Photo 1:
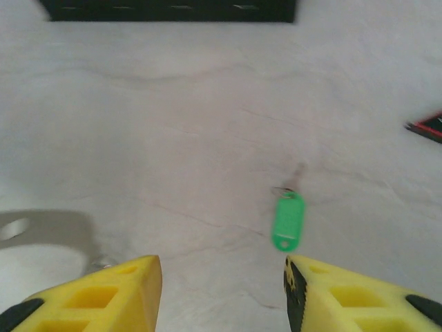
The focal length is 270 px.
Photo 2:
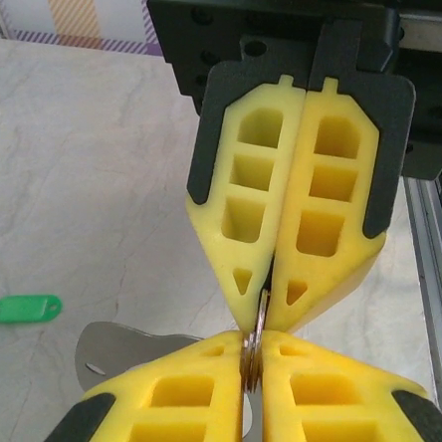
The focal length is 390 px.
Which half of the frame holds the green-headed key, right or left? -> Left
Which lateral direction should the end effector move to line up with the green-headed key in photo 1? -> Right
